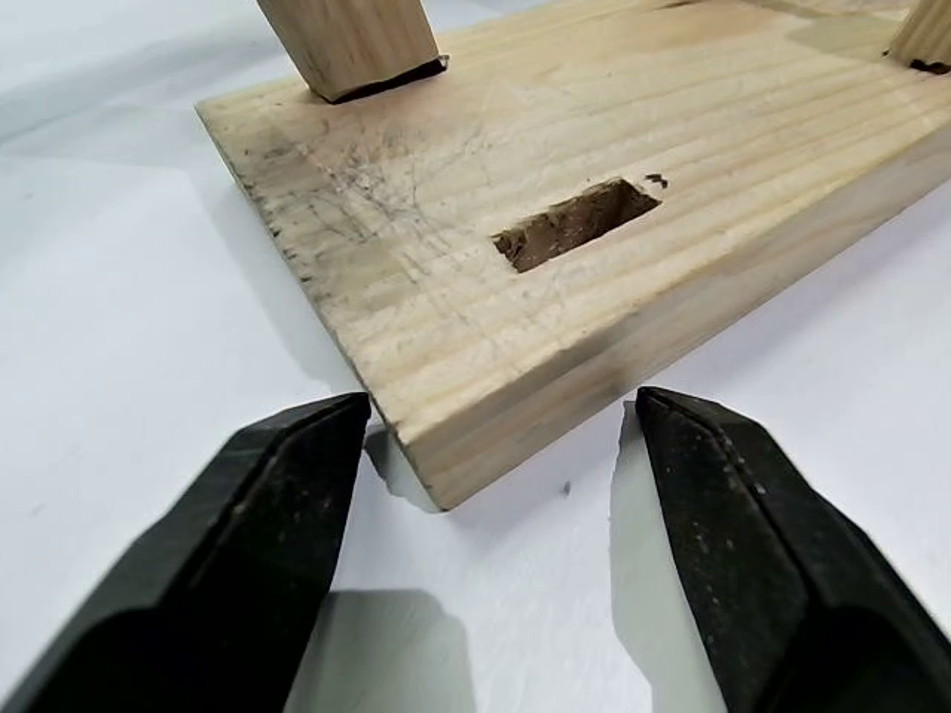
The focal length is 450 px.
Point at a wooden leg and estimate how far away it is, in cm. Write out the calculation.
Pixel: (348, 45)
Endpoints: (287, 50), (437, 50)
Apparent span = 437 - 287 = 150 px
True span: about 4.6 cm
Distance = focal length * true span / apparent span = 450 * 4.6 / 150 = 13.8 cm
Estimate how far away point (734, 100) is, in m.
0.129
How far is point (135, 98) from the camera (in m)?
0.229
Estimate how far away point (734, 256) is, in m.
0.094
